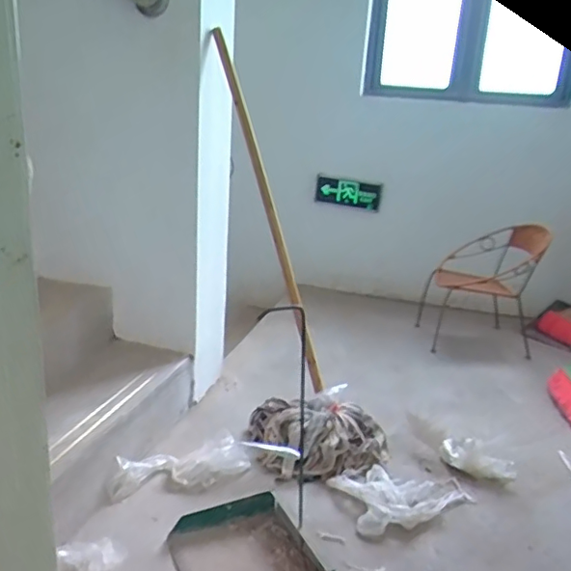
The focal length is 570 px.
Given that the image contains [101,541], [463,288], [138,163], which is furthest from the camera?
[463,288]

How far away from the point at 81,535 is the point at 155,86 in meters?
1.130

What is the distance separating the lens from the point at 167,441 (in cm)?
156.3

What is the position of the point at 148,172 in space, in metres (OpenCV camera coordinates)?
(-0.395, -0.325, 1.632)

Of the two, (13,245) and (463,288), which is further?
(463,288)

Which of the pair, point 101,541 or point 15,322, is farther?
point 101,541

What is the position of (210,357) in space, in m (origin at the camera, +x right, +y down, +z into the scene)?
(-0.249, 0.240, 1.896)

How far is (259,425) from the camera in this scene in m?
1.636

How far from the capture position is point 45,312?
174.0 centimetres

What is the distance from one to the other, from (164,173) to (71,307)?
512mm

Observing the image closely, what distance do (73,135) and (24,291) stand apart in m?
1.482

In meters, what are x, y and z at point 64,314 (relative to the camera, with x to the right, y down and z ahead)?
(-0.679, 0.090, 1.742)

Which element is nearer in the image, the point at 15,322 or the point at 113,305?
the point at 15,322

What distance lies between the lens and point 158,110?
5.148 ft

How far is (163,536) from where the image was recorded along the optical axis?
1.271m

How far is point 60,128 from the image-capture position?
163.4 cm

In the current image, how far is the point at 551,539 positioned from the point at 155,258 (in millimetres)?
1266

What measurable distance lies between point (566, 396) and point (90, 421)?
154.1cm

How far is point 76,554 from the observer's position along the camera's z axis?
112.8cm

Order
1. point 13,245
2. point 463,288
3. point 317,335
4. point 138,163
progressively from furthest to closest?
1. point 463,288
2. point 317,335
3. point 138,163
4. point 13,245

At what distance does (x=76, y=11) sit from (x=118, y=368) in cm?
103.6

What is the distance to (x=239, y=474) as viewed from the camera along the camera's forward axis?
1.505m

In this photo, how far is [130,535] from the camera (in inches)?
49.27
